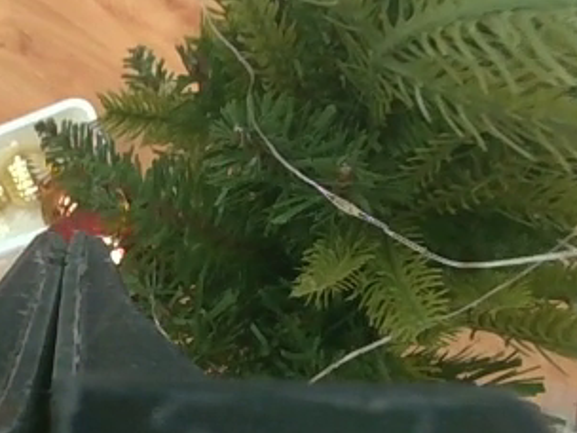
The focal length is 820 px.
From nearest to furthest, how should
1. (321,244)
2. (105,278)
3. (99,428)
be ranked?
(99,428)
(105,278)
(321,244)

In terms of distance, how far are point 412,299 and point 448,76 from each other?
0.056m

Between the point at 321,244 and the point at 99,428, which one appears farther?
the point at 321,244

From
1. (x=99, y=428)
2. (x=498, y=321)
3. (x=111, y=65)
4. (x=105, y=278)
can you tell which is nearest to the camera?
(x=99, y=428)

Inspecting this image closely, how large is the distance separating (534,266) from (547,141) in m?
0.076

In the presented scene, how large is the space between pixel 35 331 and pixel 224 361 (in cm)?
14.5

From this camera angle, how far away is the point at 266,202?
9.41 inches

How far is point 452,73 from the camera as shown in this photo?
0.161 meters

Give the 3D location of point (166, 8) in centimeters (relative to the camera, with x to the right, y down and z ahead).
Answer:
(-10.4, -17.7, 68.4)

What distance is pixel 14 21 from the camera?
2.197ft

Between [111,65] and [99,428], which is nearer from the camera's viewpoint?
[99,428]

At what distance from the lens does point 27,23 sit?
66.9 cm

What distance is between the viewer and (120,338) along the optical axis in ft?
0.304

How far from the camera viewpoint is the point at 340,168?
0.635ft

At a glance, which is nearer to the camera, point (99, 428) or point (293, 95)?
point (99, 428)

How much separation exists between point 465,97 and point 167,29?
1.777 feet

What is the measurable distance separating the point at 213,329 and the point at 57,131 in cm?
13.9

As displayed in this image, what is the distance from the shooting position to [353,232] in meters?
0.206

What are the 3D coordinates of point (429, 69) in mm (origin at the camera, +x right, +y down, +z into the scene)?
(27, -29, 169)

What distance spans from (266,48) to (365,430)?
19.4 cm

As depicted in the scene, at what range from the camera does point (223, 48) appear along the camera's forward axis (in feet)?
0.765

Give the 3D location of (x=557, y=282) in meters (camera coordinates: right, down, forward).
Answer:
(0.067, 0.016, 0.233)

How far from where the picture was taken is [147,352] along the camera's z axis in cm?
8.9
